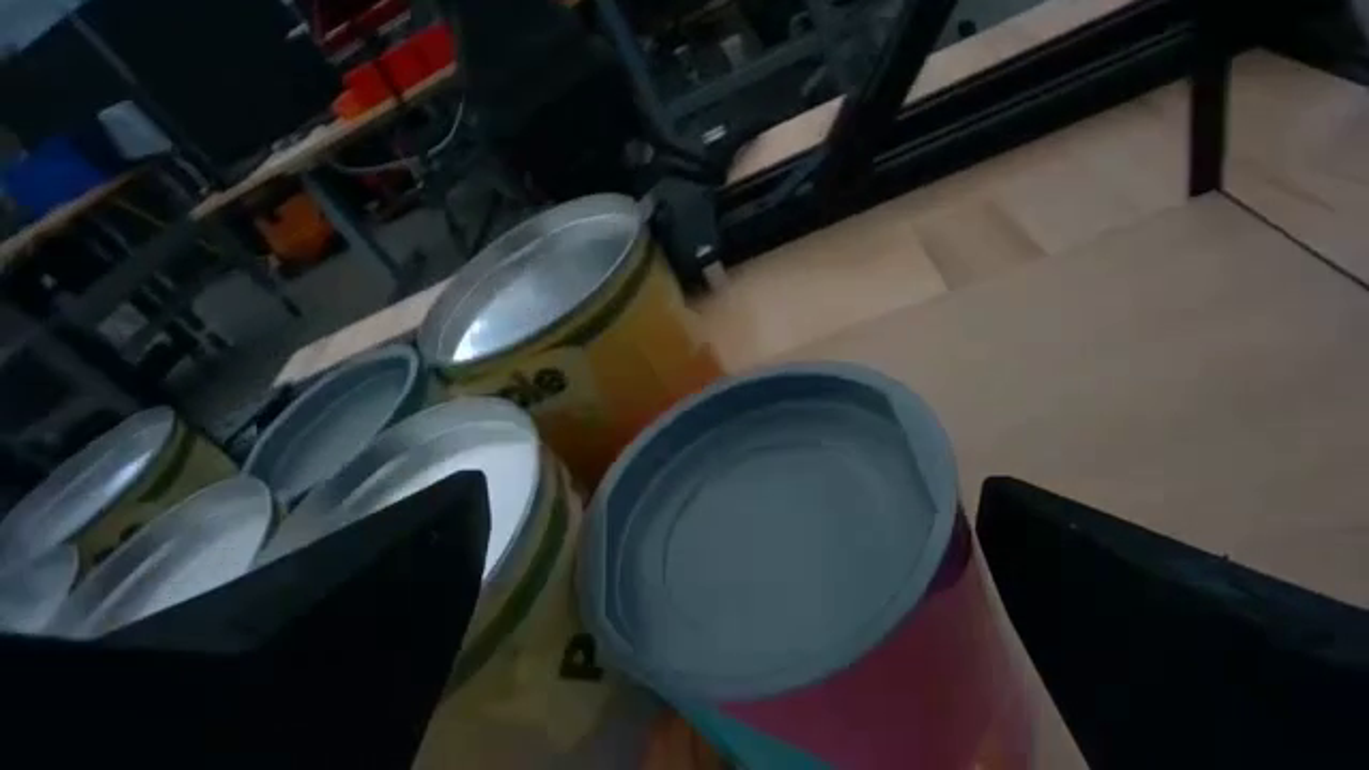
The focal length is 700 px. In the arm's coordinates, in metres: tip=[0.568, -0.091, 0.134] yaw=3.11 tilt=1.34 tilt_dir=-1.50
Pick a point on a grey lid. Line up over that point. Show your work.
Grey lid: at (771, 525)
Spot straight below the gripper: (755, 516)
Error right in the image ~ 0.002 m
Error up in the image ~ -0.002 m
Image right, in the arm's axes = (cos(yaw), sin(yaw)) = (cos(3.11), sin(3.11)) = (-1.000, 0.032)
Image up, in the arm's axes = (-sin(yaw), cos(yaw)) = (-0.032, -1.000)
Move = error right * image right + error up * image up = 0.002 * (-1.000, 0.032) + (-0.002) * (-0.032, -1.000) = (-0.002, 0.002) m
New position = tip + move = (0.568, -0.091) + (-0.002, 0.002) = (0.566, -0.089) m
Length of the move = sqrt((-0.002)**2 + 0.002**2) = 0.003 m
Lined up before moving (within 0.02 m)? 0.003 < 0.02, so yes
